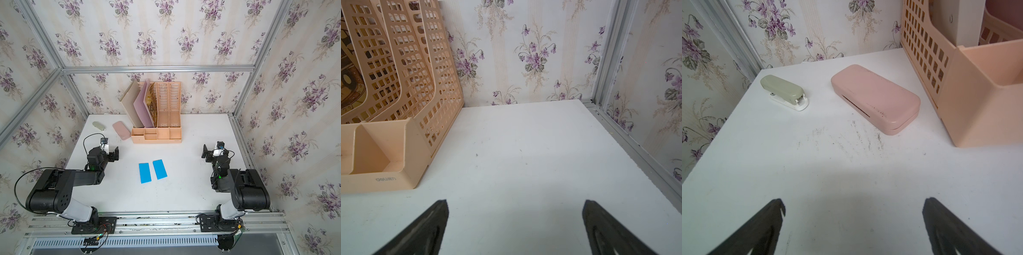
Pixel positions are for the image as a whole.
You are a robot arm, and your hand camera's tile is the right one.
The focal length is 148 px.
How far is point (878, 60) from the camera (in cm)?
35.7
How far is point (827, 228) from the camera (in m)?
0.156
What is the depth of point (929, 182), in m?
0.169
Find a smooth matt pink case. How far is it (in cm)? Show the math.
Location: (874, 95)
Edges: (860, 114), (888, 80)
Size in pixels = √((888 - 860)² + (114 - 80)²) = 44 px
True size ≈ 7.2 cm
Depth = focal length × true size / size in pixels = 148 × 7.2 / 44 = 24.2 cm
